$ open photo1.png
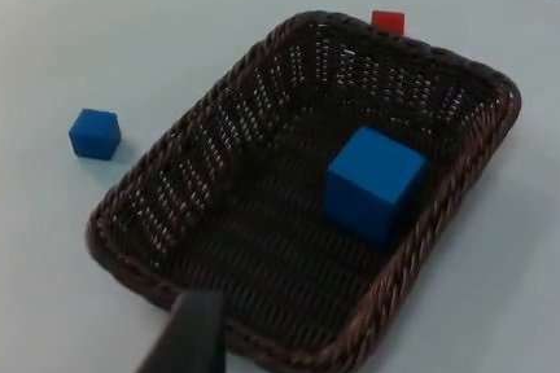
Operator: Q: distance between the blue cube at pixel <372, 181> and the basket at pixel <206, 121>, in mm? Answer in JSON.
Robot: {"answer_mm": 124}
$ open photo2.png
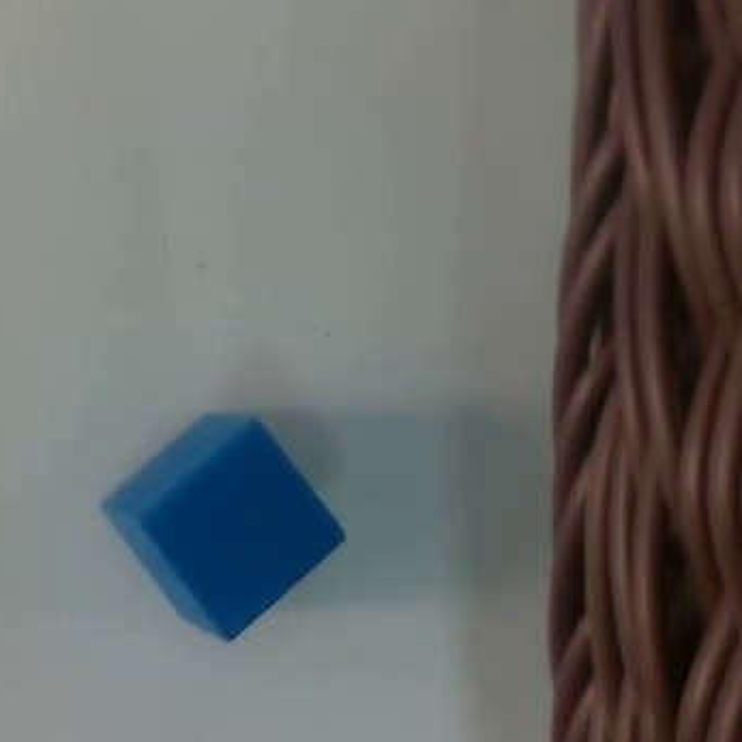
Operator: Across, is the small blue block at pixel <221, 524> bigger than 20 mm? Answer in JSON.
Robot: {"answer": true}
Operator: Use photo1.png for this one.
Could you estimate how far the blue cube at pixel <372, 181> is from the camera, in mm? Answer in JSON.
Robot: {"answer_mm": 508}
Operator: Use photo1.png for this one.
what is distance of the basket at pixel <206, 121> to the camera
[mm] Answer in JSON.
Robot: {"answer_mm": 553}
